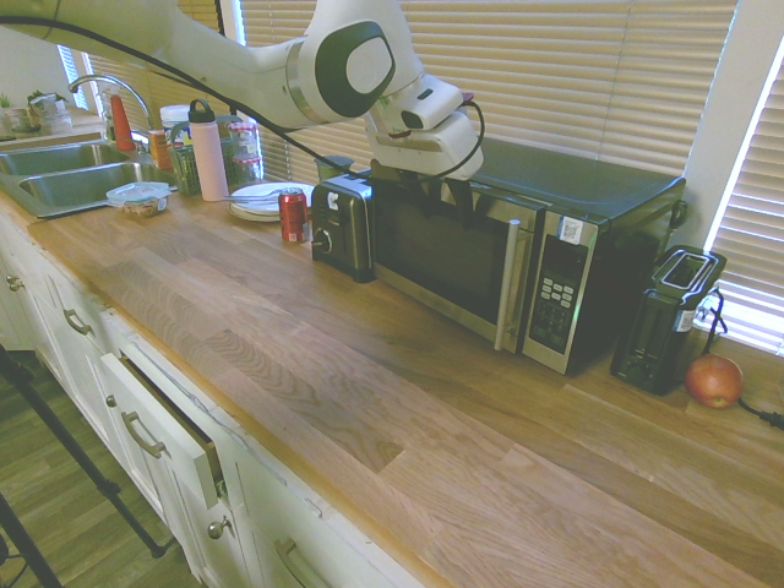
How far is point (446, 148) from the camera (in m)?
0.580
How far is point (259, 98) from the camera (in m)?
0.549
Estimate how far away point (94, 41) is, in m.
0.354
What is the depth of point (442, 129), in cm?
56.0
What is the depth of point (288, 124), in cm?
56.6
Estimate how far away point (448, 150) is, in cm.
57.1
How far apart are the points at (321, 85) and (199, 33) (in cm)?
13.5
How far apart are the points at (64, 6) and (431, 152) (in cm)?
39.6
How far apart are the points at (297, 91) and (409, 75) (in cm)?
14.0
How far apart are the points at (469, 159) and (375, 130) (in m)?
0.170
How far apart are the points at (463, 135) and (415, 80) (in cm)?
8.6
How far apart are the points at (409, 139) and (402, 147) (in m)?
0.027
